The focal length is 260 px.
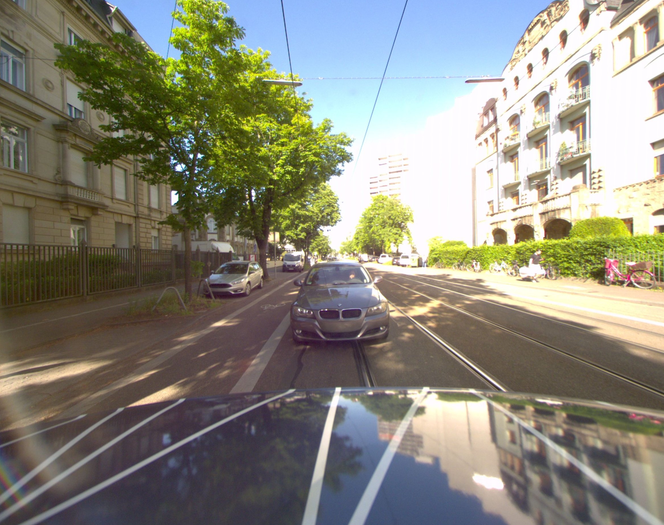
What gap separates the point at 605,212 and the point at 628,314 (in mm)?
13458

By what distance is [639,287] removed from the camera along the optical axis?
936 cm

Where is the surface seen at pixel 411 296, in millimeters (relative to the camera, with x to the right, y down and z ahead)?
(3199, 1345, 10258)

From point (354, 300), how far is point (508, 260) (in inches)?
759

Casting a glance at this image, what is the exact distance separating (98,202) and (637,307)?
995 inches

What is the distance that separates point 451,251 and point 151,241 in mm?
26094

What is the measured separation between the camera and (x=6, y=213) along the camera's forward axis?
12179 millimetres

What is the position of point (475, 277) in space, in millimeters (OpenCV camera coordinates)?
(9692, 1023, 17156)

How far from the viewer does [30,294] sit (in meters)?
9.42

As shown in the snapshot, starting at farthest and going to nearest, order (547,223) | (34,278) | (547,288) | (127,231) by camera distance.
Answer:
(127,231)
(547,223)
(547,288)
(34,278)

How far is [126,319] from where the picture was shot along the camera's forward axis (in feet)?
22.7

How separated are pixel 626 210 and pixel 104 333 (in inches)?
976

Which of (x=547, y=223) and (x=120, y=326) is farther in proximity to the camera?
(x=547, y=223)

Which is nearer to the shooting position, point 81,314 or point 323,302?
point 323,302

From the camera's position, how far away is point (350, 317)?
410cm

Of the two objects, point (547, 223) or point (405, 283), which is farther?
point (547, 223)

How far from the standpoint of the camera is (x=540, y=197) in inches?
828

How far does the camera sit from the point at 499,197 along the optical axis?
2631 centimetres

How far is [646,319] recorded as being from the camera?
245 inches

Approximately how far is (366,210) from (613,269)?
49.7 m

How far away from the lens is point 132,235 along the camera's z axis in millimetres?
19324

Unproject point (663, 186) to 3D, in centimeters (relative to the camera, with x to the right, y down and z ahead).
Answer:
(1744, -399, 1310)

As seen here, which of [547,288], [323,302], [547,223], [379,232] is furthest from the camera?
[379,232]
